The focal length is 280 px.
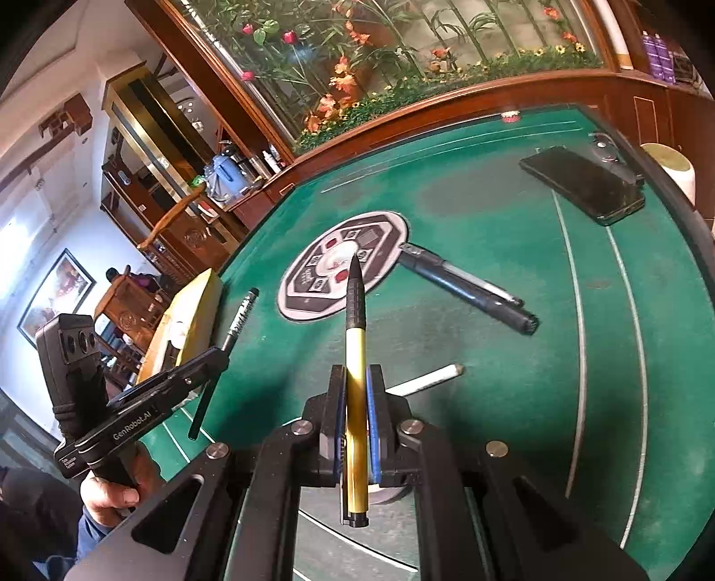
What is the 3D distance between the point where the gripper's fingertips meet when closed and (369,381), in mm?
21

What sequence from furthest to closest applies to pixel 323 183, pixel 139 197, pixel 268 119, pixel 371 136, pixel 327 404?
pixel 139 197
pixel 268 119
pixel 371 136
pixel 323 183
pixel 327 404

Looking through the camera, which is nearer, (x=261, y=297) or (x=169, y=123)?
(x=261, y=297)

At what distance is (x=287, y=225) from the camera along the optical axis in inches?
22.49

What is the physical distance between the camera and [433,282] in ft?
0.762

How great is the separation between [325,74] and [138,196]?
133.48 inches

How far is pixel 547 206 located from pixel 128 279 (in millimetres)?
1620

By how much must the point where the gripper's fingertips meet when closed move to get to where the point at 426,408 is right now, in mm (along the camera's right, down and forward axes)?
(44, 33, 34)

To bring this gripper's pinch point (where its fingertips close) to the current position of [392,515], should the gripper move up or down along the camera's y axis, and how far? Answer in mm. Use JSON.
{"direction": "down", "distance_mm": 89}

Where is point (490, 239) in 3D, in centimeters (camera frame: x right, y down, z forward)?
(12.5, -5.7, 23.0)

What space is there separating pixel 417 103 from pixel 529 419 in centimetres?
130.9

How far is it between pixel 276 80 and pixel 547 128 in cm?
144.5

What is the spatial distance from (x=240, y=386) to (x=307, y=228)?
316mm

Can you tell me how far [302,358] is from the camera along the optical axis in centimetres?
25.9

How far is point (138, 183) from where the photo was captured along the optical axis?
2718 millimetres

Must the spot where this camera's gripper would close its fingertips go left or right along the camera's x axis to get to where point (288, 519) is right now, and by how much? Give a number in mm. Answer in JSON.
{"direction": "left", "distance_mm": 16}

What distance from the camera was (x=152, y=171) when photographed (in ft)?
6.019

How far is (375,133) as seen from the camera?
45.89 inches

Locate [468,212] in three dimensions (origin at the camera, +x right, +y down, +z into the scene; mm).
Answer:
(123, -96, 272)

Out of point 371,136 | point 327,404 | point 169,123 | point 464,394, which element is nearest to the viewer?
point 327,404

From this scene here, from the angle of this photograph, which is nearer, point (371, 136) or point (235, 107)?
point (371, 136)

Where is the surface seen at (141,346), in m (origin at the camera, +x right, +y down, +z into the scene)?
(-1.111, 0.237, 1.093)

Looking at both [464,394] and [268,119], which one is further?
[268,119]

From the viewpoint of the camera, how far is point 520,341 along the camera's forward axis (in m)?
0.156

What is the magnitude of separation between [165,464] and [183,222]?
46.03 inches

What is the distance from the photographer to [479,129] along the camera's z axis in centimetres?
41.7

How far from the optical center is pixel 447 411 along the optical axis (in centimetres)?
15.4
